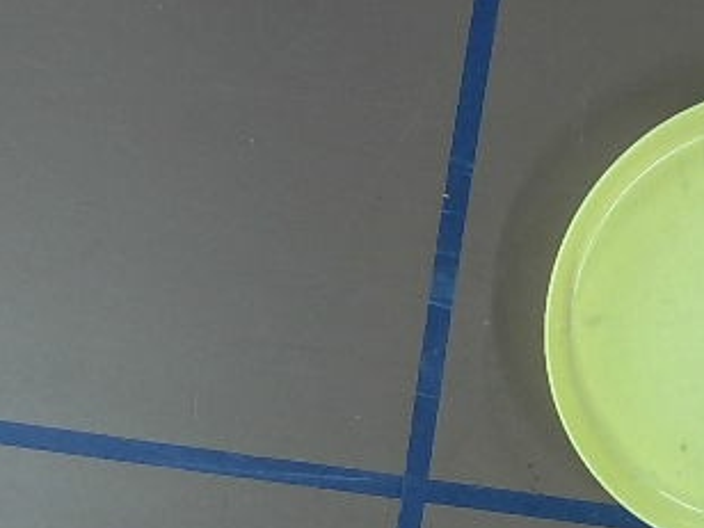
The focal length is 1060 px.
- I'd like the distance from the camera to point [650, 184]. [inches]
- The depth is 16.3 inches.
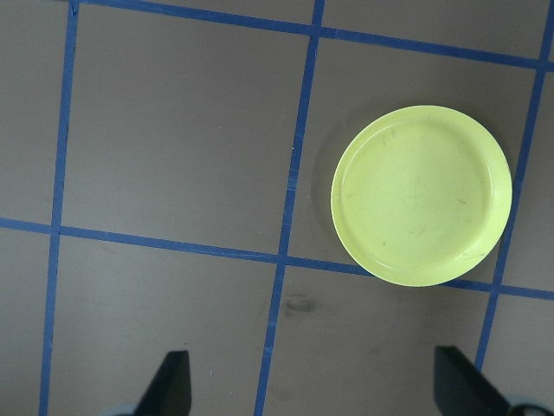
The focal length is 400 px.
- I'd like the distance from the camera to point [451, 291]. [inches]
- The depth is 17.4 inches.
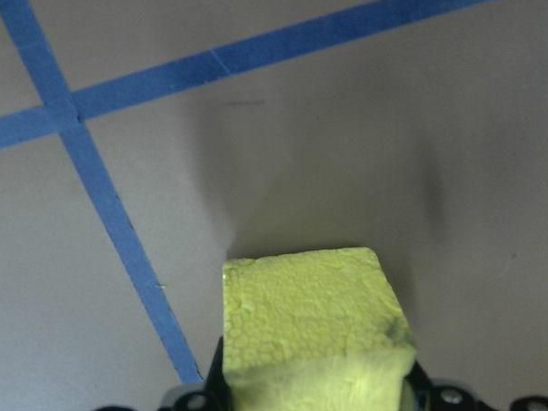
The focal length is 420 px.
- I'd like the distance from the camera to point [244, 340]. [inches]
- The depth is 5.2 inches.
